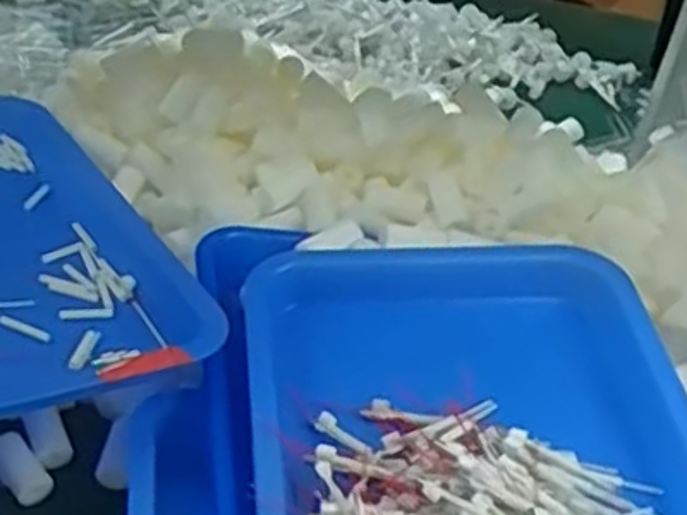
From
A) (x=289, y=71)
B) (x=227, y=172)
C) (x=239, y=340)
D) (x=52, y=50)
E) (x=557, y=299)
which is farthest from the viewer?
(x=52, y=50)

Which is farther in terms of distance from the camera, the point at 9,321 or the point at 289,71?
the point at 289,71

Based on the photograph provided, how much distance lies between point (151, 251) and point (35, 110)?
0.564ft

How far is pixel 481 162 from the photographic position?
0.72 meters

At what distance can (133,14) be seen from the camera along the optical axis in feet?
3.30

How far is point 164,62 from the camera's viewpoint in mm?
728

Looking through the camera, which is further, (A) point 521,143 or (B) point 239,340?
(A) point 521,143

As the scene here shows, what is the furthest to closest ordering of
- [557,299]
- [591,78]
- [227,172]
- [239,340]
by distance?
[591,78], [227,172], [557,299], [239,340]

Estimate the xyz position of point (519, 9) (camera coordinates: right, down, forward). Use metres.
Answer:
(0.189, -0.269, 1.140)

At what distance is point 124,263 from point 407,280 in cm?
17.2

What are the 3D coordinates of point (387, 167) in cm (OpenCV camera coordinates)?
(3.0, -6.3, 72.7)

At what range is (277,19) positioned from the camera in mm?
1004

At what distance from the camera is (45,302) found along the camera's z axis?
0.57m

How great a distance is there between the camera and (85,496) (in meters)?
0.54

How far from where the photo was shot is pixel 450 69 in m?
1.04

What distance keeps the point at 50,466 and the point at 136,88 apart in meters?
0.31

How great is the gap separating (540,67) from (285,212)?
1.664 feet

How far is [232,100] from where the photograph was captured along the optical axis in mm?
715

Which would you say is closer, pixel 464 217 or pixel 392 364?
pixel 392 364

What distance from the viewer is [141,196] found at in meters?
0.71

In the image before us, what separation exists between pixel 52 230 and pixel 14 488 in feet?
0.57

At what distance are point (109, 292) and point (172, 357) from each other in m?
0.10

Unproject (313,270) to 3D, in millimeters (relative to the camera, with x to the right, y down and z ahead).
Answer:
(-18, 8, 611)
